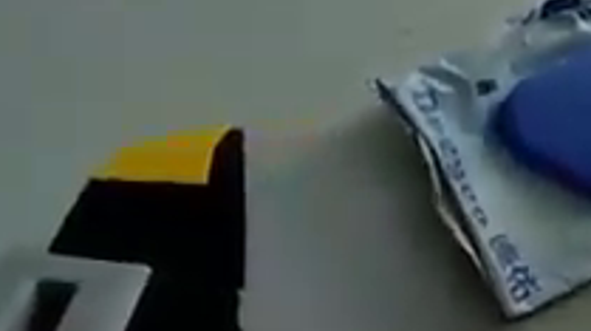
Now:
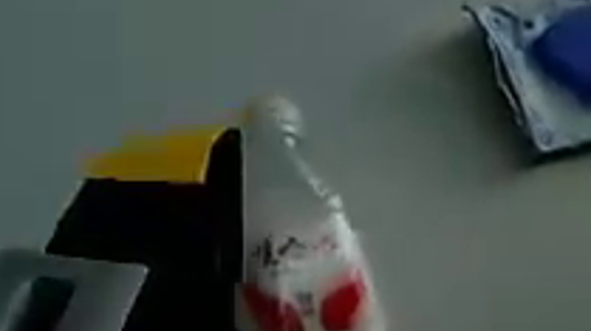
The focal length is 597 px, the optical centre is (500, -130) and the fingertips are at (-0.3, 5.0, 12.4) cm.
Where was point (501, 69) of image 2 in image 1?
[443, 184]
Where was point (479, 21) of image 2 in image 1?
[401, 105]
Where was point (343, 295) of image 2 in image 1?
out of view
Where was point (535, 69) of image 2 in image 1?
[500, 160]
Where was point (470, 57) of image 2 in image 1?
[401, 155]
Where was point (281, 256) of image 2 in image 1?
out of view
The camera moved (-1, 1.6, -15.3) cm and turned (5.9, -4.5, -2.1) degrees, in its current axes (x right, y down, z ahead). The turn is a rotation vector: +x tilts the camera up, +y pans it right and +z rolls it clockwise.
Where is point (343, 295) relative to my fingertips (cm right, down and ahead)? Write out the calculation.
In image 1: out of view, so can't triangulate
Depth ≈ 16.7 cm
Right of the camera ≈ -5.6 cm
Down from the camera ≈ 15.1 cm
Offset = (right, down, depth) - fingertips = (-5.6, 15.1, 16.7) - (-0.3, 5.0, 12.4) = (-5.3, 10.1, 4.3) cm
Between the fingers? no
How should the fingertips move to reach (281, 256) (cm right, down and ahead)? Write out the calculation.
In image 1: out of view, so can't triangulate
Depth ≈ 17.1 cm
Right of the camera ≈ -7.9 cm
Down from the camera ≈ 13.9 cm
Offset = (right, down, depth) - fingertips = (-7.9, 13.9, 17.1) - (-0.3, 5.0, 12.4) = (-7.6, 8.9, 4.7) cm
Between the fingers? no
